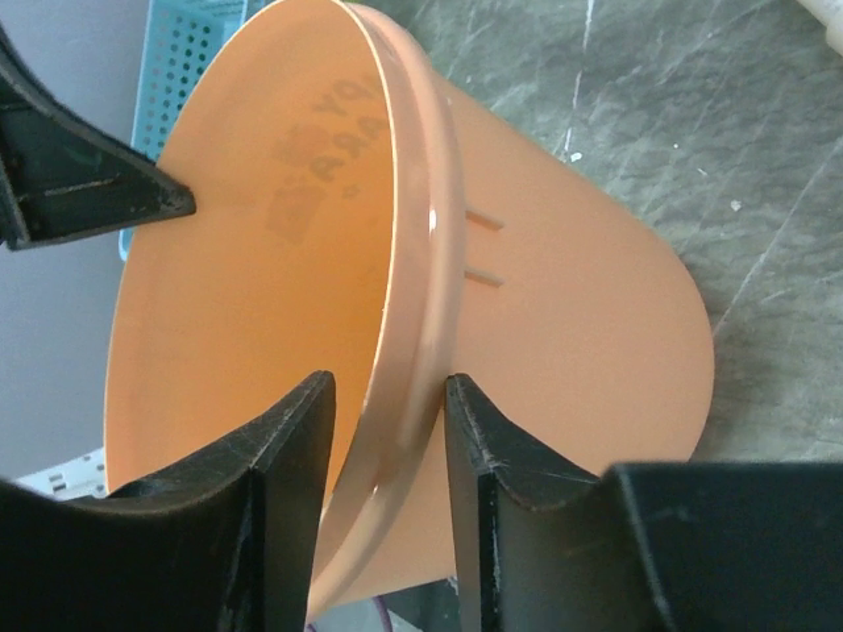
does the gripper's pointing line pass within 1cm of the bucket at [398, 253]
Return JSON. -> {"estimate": false}
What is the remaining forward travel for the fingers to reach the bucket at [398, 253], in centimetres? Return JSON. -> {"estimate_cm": 2.1}
